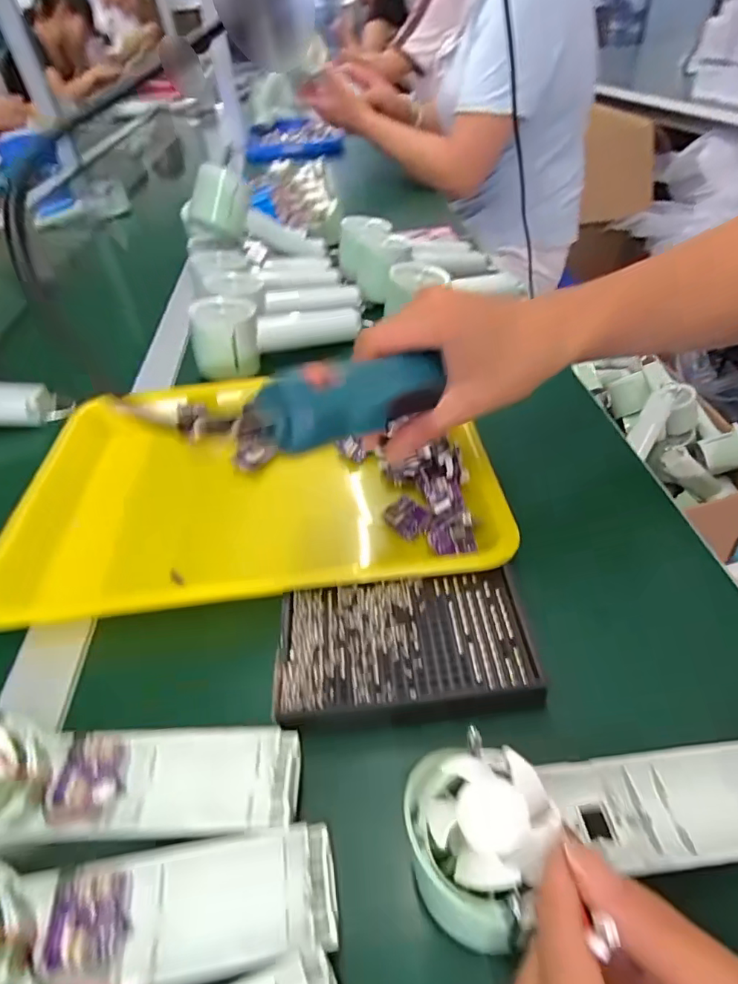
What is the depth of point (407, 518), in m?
0.356
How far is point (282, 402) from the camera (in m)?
0.225
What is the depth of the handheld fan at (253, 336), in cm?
53.8
